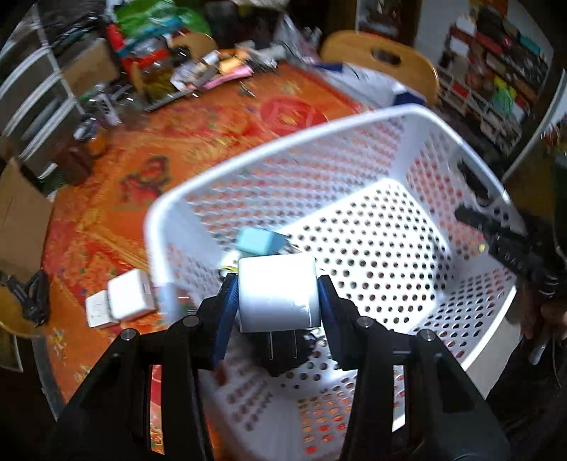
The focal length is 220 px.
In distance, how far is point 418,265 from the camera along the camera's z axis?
0.227 metres

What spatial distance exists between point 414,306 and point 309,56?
0.895m

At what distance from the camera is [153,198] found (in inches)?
12.67

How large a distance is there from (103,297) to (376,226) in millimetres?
387

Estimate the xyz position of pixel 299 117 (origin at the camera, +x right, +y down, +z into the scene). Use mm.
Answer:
(43, -203, 386)

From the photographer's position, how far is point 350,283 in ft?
0.750

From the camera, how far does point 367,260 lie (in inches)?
9.35

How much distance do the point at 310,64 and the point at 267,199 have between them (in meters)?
0.562

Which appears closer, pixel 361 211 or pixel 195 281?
pixel 195 281

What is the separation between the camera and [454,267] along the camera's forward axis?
0.720 ft

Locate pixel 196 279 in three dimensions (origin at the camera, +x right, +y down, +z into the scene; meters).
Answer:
(-0.067, 0.047, 0.165)

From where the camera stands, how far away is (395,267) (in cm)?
22.9

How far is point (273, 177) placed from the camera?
195 millimetres

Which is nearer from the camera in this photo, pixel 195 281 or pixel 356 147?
pixel 195 281

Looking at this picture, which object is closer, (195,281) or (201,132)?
(195,281)

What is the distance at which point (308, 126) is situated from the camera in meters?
0.371

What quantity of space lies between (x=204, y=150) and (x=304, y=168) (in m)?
0.239

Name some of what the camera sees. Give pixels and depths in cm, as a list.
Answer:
- white perforated basket (284, 149): 17.3 cm
- white charger cube (276, 293): 10.7 cm
